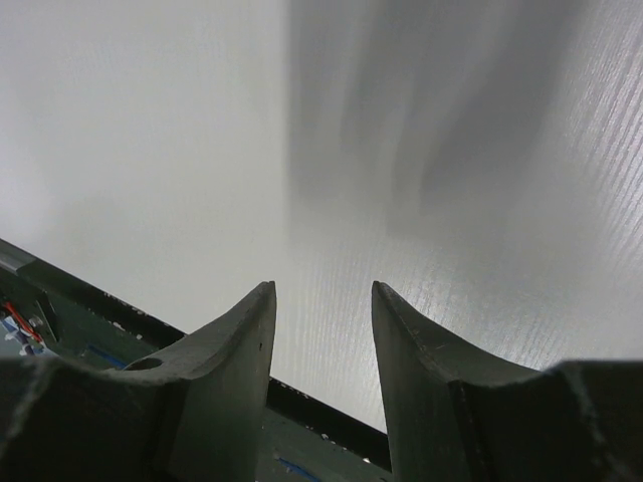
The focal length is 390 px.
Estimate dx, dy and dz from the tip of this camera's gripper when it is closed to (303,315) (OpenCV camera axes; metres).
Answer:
(-0.010, 0.028, 0.074)

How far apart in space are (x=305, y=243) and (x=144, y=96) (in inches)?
4.40

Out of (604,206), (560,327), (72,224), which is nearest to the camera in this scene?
(604,206)

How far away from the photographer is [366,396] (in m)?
0.231

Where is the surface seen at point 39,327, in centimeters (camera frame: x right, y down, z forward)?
(-31.2, 10.2, 42.8)

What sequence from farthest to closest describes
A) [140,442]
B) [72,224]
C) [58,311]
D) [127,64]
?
[58,311] > [72,224] > [127,64] > [140,442]

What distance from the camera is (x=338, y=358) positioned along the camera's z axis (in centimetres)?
22.7

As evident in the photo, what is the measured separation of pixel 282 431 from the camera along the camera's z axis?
0.954 feet

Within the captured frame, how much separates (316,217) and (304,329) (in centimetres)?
7.7

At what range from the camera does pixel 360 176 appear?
16.4cm

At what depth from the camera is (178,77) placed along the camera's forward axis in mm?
185

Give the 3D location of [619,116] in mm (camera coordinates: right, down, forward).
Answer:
(87, -35, 114)

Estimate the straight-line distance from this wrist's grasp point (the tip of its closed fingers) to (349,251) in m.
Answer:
0.040

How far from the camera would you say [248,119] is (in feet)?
0.582

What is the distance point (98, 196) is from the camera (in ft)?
0.875

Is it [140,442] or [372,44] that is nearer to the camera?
[140,442]

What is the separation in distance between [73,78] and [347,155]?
17.1cm

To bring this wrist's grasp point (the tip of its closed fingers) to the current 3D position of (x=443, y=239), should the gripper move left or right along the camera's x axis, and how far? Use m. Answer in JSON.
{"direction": "right", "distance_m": 0.050}

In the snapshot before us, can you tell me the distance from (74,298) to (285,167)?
0.290 m

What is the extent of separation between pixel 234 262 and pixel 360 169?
10.5cm

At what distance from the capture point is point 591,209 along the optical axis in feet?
0.422

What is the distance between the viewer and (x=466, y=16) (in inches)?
4.73

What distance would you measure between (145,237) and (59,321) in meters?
0.222

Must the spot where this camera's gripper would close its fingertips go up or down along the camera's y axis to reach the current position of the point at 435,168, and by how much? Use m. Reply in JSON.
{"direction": "up", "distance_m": 0.042}

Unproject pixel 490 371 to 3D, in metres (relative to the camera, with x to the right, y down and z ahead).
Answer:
(0.028, 0.022, 0.065)

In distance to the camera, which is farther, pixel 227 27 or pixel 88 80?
pixel 88 80
